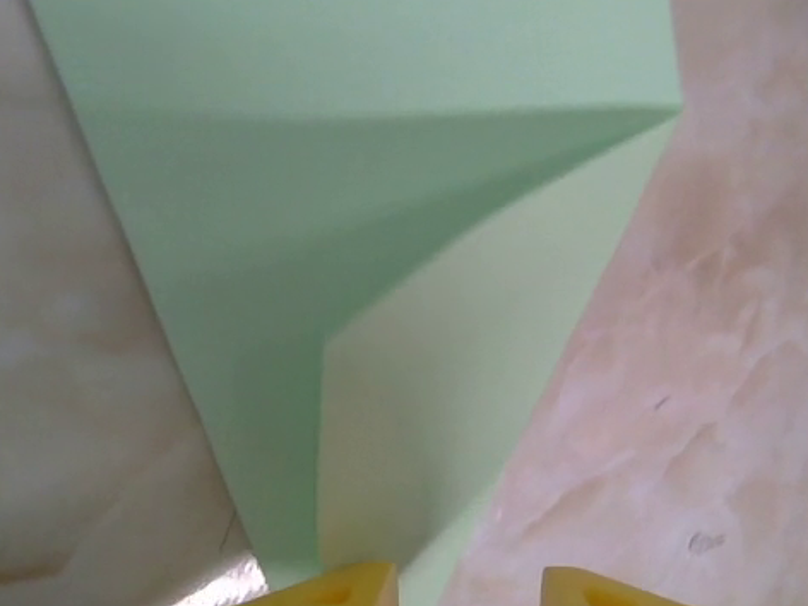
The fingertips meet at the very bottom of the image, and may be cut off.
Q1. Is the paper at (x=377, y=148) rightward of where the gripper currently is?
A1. no

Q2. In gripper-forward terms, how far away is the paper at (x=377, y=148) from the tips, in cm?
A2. 3.7 cm

